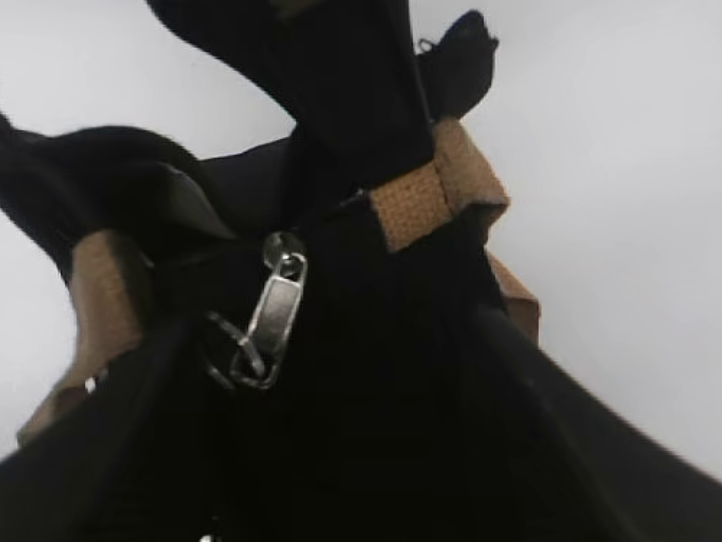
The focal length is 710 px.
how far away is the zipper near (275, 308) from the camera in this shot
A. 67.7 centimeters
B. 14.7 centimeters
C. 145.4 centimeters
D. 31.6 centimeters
B

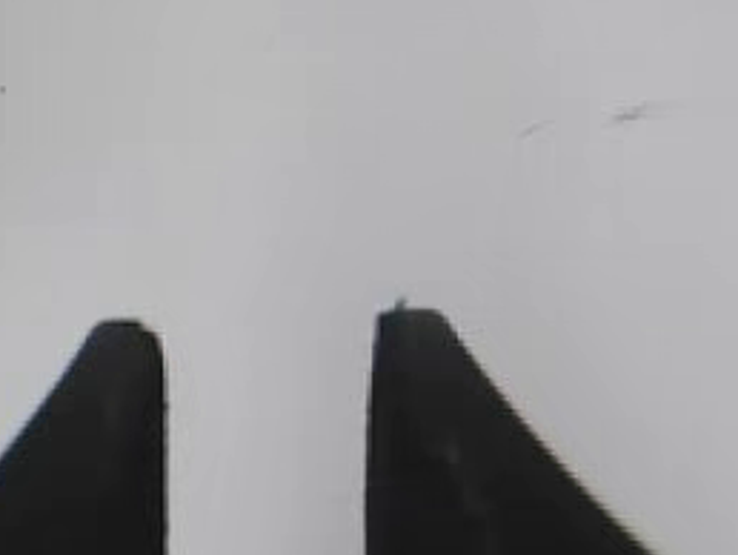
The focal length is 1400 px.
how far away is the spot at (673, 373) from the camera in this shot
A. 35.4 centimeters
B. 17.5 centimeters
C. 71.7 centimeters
A

